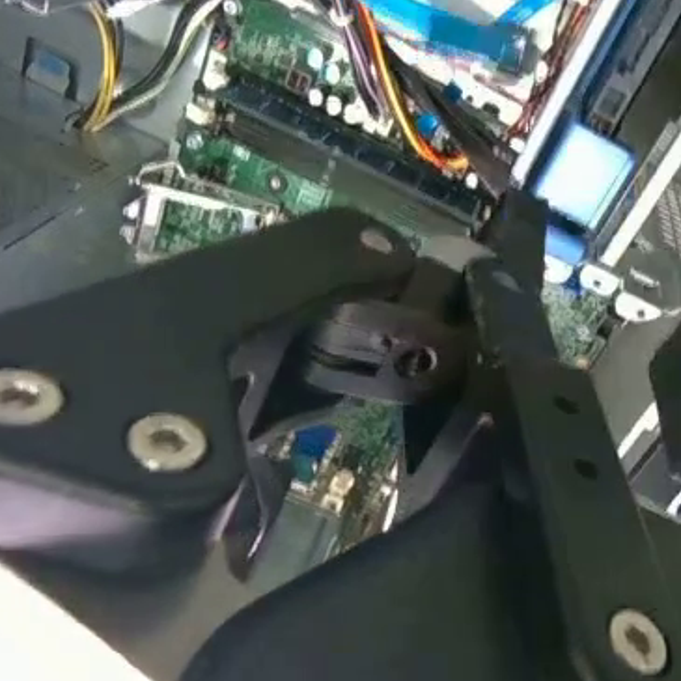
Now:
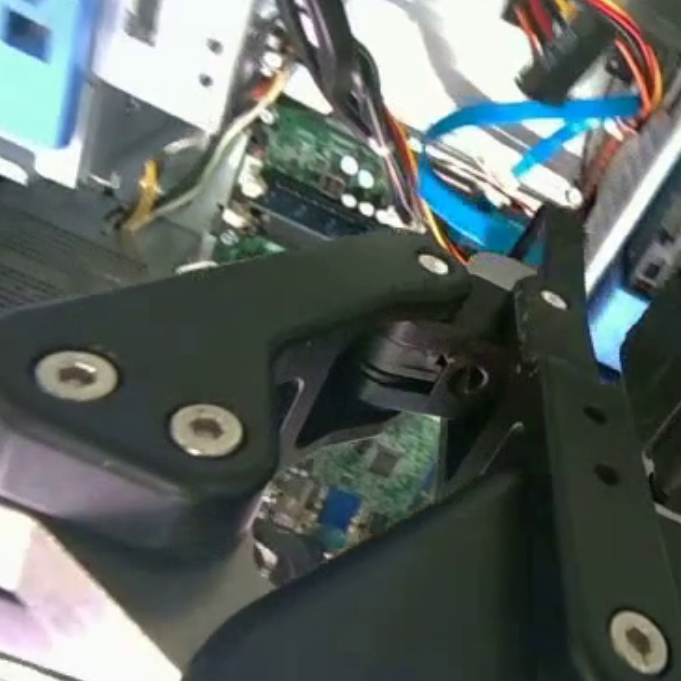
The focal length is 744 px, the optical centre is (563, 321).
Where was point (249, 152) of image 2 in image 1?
[212, 45]
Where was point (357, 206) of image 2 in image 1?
[323, 103]
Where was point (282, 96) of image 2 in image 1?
out of view
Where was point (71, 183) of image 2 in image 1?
out of view
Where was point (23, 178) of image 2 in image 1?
out of view
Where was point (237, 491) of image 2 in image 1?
on the gripper
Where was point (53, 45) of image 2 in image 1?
out of view
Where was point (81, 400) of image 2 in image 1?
on the gripper
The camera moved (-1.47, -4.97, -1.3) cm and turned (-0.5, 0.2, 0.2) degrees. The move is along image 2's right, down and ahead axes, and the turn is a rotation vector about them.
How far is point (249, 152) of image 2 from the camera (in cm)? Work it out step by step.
Match in image 1: (212, 45)
Lens distortion: small
Without the rotation = (212, 45) rotated by (0.5, -0.2, -0.2) degrees = (207, 38)
Disparity in y = 38 - 152 = -114 px
Pixels from centre = 38 - 321 = -283 px
Depth = (focal length * move down - pixels from centre * move ahead) / disparity = (744 * (-4.97) - (-283) * (-1.3)) / (-114) = (-3697.68 - 367.9) / (-114) = -4065.58 / (-114) = 35.7 cm
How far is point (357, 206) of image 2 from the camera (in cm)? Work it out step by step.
Match in image 1: (323, 103)
Lens distortion: small
Without the rotation = (323, 103) rotated by (0.5, -0.2, -0.2) degrees = (319, 97)
Disparity in y = 97 - 206 = -109 px
Pixels from centre = 97 - 321 = -224 px
Depth = (focal length * move down - pixels from centre * move ahead) / disparity = (744 * (-4.97) - (-224) * (-1.3)) / (-109) = (-3697.68 - 291.2) / (-109) = -3988.88 / (-109) = 36.6 cm
